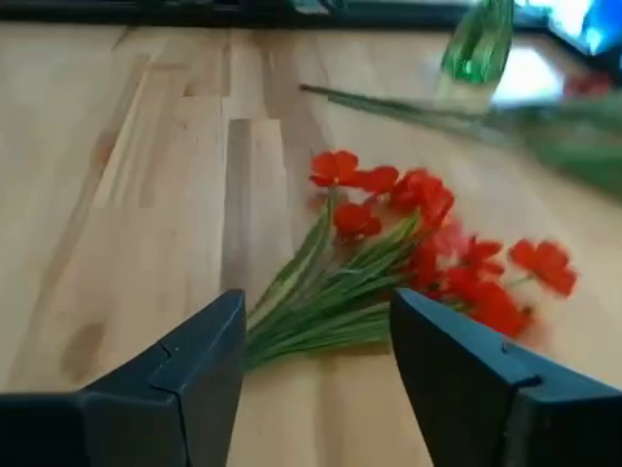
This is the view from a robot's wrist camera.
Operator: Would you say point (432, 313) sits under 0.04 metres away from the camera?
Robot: no
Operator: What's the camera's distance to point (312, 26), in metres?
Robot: about 0.526 metres
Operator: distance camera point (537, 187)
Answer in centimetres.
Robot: about 32.8 centimetres
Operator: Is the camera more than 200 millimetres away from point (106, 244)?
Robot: yes
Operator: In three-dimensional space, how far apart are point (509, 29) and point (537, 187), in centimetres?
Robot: about 20.1 centimetres
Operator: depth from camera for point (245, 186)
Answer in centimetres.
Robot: about 29.7 centimetres
